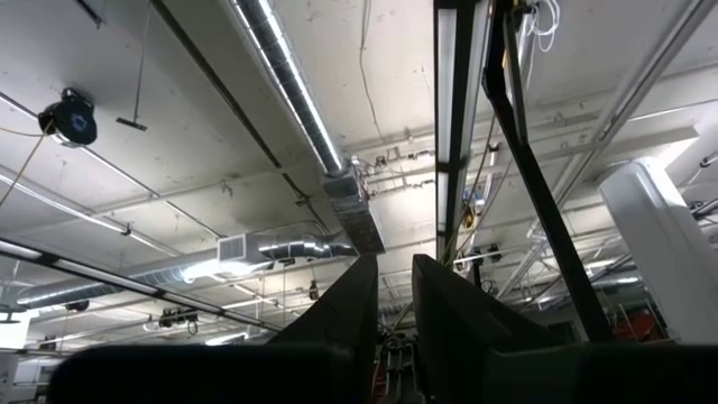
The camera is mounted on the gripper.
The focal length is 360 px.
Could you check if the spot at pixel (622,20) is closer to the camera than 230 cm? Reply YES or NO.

YES

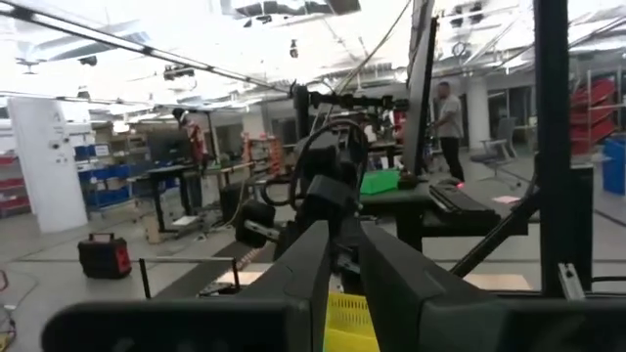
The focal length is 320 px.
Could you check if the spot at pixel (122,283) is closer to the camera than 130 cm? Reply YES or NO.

NO

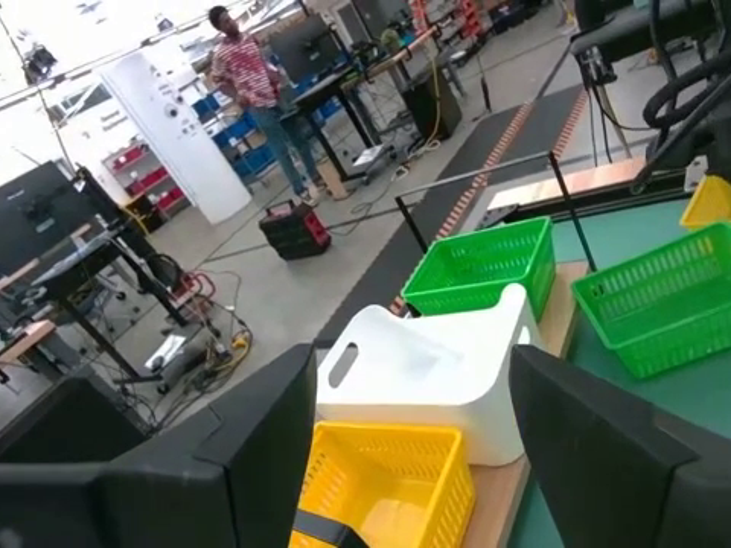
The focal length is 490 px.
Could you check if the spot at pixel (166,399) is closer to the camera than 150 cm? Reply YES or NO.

NO

